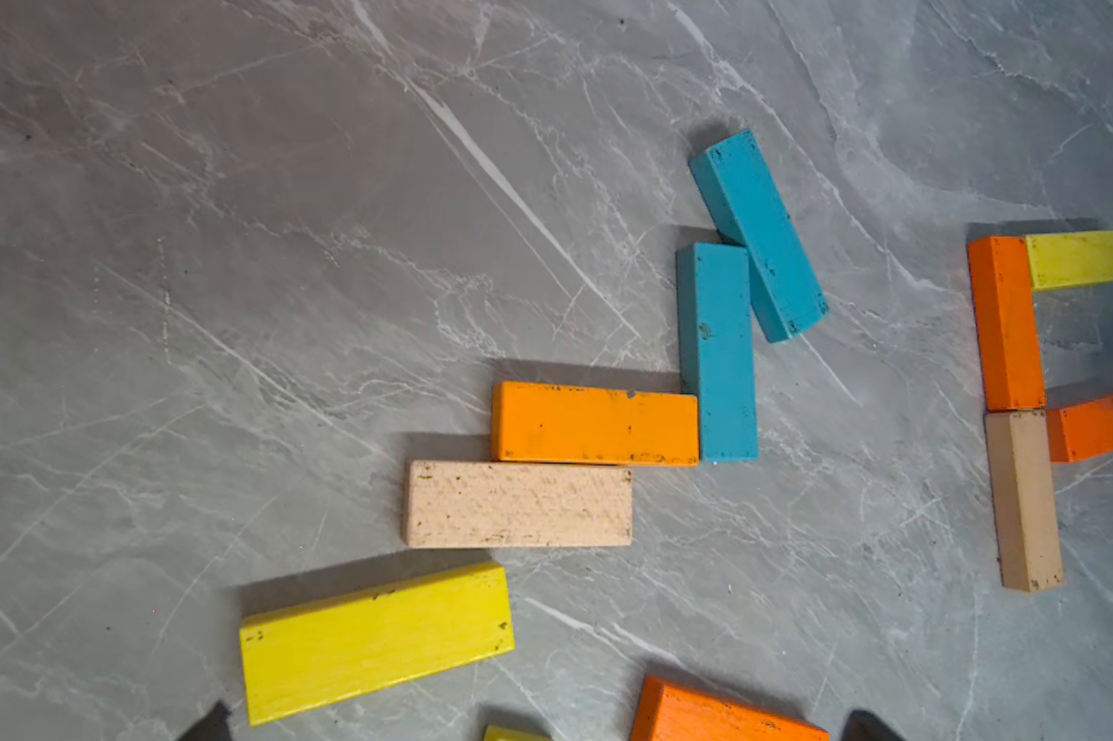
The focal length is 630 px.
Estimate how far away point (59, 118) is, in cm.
20.4
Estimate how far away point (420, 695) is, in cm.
22.7
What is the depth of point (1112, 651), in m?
0.365
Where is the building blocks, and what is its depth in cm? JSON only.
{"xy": [595, 423], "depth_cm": 24.5}
